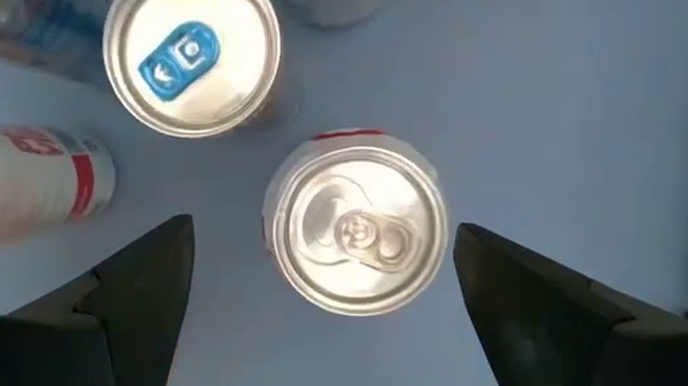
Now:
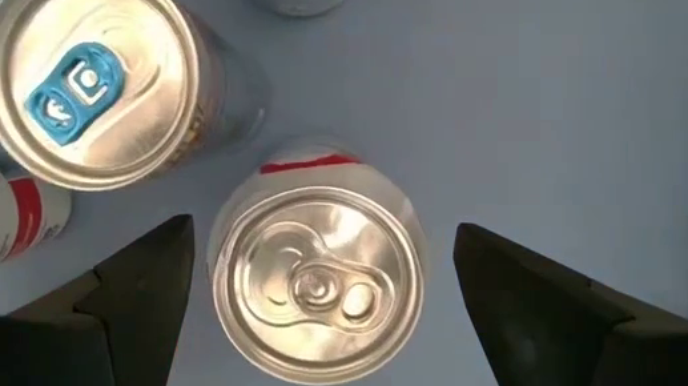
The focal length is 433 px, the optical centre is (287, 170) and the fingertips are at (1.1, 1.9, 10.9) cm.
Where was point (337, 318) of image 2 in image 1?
[374, 259]
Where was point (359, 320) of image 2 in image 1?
[392, 261]
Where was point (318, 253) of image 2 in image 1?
[360, 204]
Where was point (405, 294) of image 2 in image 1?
[430, 242]
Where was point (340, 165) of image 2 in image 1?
[378, 135]
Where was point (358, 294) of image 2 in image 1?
[392, 240]
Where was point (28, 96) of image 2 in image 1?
[141, 61]
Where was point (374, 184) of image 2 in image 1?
[407, 151]
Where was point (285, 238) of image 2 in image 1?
[333, 190]
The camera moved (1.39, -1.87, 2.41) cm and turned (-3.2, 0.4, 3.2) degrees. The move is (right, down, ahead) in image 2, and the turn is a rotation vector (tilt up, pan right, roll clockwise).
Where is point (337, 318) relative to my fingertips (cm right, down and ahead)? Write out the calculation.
Match in image 1: (374, 259)
Lens distortion: small
With the camera's turn undone = (374, 259) rotated by (3.2, -0.4, -3.2) degrees = (374, 229)
Disparity in y = 229 - 318 = -89 px
Pixels from centre = 229 - 170 = 59 px
Depth = (focal length * move down - pixels from centre * move ahead) / disparity = (433 * (-1.87) - 59 * 2.41) / (-89) = (-809.71 - 142.19) / (-89) = -951.9 / (-89) = 10.7 cm
Right of the camera = (x - centre x) * depth / focal length = (337 - 287) * 10.7 / 433 = 1.2 cm
Down from the camera = (y - centre y) * depth / focal length = (318 - 170) * 10.7 / 433 = 3.7 cm
From the fingertips = (right, down, depth) - fingertips = (1.2, 3.7, 10.7) - (1.1, 1.9, 10.9) = (0.1, 1.8, -0.2) cm
If I closed now, would that point be between the fingertips? maybe
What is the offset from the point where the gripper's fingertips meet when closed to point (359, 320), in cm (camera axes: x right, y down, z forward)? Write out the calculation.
Match in image 1: (392, 261)
Lens distortion: small
With the camera's turn undone = (392, 261) rotated by (3.2, -0.4, -3.2) degrees = (392, 230)
Disparity in y = 230 - 320 = -90 px
Pixels from centre = 230 - 170 = 60 px
Depth = (focal length * move down - pixels from centre * move ahead) / disparity = (433 * (-1.87) - 60 * 2.41) / (-90) = (-809.71 - 144.6) / (-90) = -954.31 / (-90) = 10.6 cm
Right of the camera = (x - centre x) * depth / focal length = (359 - 287) * 10.6 / 433 = 1.8 cm
Down from the camera = (y - centre y) * depth / focal length = (320 - 170) * 10.6 / 433 = 3.7 cm
From the fingertips = (right, down, depth) - fingertips = (1.8, 3.7, 10.6) - (1.1, 1.9, 10.9) = (0.7, 1.8, -0.3) cm
If I closed now, would that point be between the fingertips? maybe
